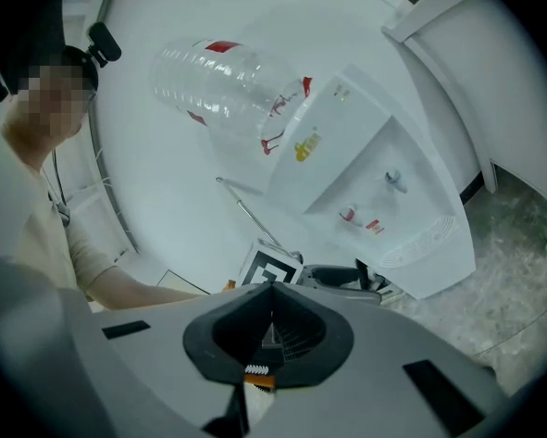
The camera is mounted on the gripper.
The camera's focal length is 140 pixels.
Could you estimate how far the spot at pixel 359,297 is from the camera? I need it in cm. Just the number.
14.3
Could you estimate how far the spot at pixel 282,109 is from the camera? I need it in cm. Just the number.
25.0
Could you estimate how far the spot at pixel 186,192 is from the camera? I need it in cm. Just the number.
81.3
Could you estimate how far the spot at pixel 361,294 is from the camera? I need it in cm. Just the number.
14.6
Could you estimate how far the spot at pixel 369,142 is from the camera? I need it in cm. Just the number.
18.2
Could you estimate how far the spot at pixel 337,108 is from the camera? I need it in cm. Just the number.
15.9
